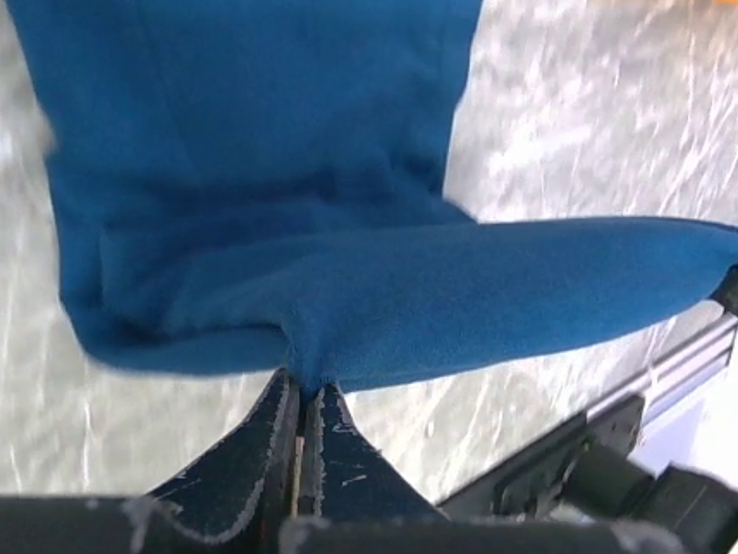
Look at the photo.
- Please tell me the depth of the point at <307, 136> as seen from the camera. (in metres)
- 0.302 metres
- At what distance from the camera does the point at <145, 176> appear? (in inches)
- 10.1 inches
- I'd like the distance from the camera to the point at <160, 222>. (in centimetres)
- 26.4 centimetres
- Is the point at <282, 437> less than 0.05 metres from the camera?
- no
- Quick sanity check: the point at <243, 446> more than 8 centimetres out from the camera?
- yes
